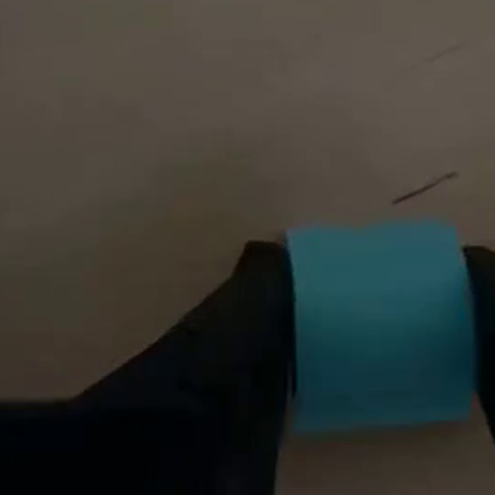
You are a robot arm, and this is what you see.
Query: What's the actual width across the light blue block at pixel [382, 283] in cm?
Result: roughly 2.7 cm
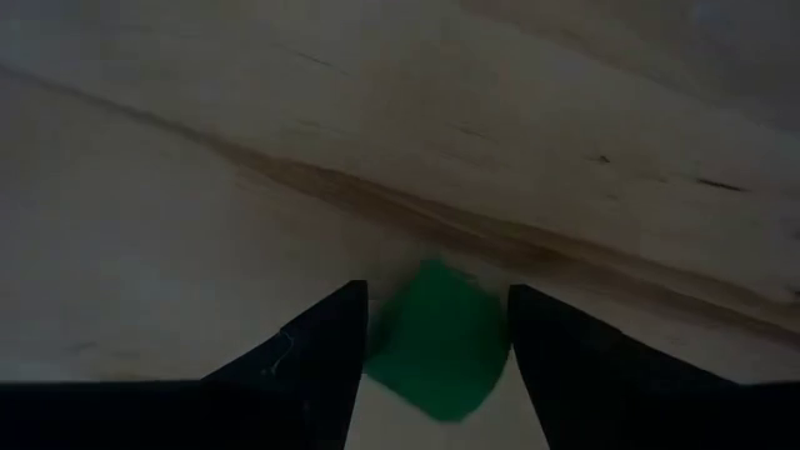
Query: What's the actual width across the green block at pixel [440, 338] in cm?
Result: roughly 3.5 cm
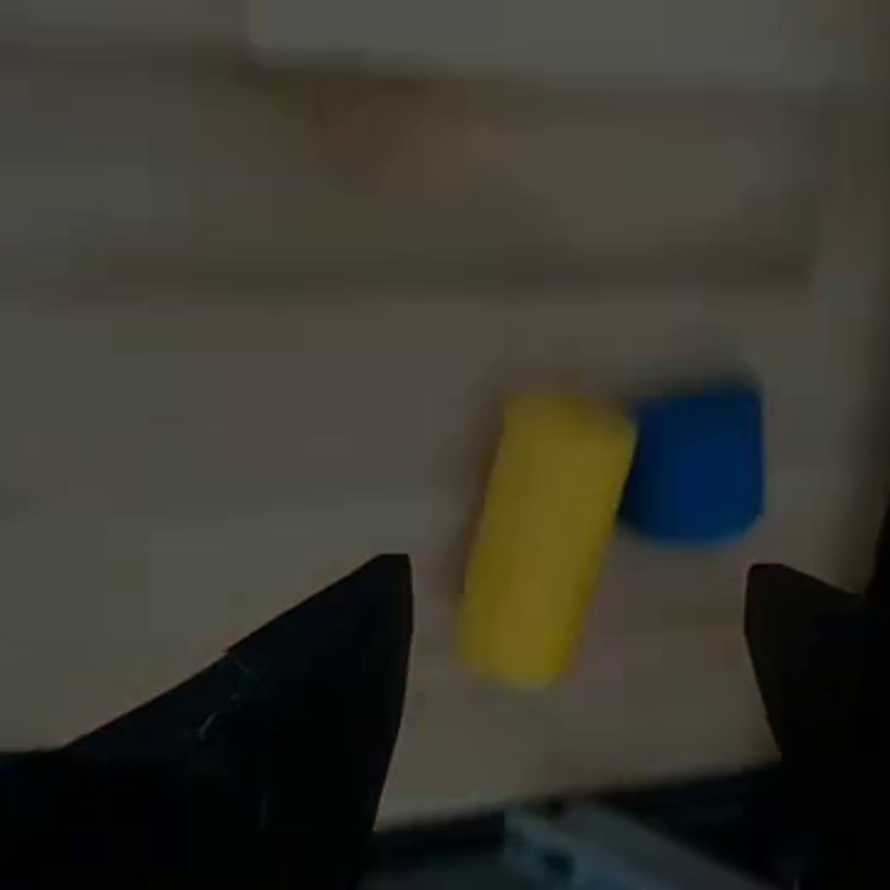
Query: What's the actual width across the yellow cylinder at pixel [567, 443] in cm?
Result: roughly 2.9 cm
